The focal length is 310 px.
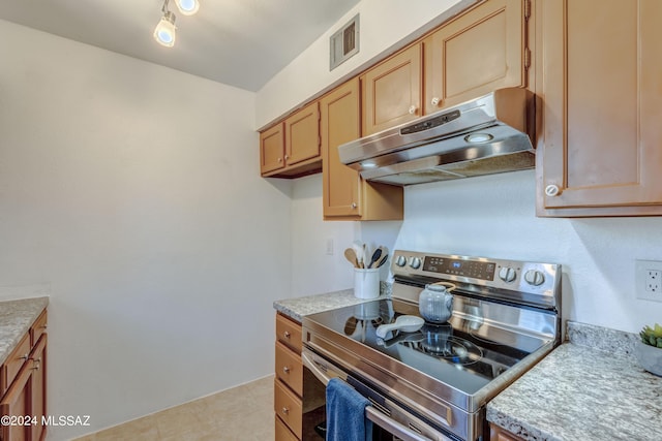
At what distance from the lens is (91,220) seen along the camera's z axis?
1951mm

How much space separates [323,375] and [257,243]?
1591mm

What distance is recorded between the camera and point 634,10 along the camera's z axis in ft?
2.54

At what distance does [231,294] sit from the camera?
97.7 inches

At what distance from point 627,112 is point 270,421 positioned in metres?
2.36

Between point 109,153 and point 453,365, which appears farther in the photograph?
point 109,153

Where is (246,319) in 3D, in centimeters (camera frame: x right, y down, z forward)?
(-69, 82, 256)

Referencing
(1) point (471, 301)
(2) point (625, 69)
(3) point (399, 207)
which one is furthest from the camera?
(3) point (399, 207)

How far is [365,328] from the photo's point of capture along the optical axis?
123 centimetres

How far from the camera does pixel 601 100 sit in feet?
2.70

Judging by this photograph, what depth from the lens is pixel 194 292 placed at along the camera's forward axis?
7.61 feet

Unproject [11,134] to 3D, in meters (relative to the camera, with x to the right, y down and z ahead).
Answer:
(-1.79, -0.48, 1.75)

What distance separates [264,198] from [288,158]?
0.57 metres

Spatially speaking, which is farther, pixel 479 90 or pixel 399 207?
pixel 399 207

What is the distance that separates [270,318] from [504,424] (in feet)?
7.28

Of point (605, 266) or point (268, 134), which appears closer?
point (605, 266)

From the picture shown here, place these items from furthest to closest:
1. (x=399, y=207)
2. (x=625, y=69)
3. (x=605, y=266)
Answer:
(x=399, y=207), (x=605, y=266), (x=625, y=69)

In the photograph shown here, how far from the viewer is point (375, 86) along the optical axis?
59.0 inches

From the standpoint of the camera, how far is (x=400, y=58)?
4.51ft

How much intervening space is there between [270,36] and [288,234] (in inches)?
61.2

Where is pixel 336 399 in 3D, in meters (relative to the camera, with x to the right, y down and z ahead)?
(0.02, 0.61, 1.05)

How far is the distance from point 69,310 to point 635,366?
2.68 metres

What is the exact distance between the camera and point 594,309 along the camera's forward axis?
3.52 feet
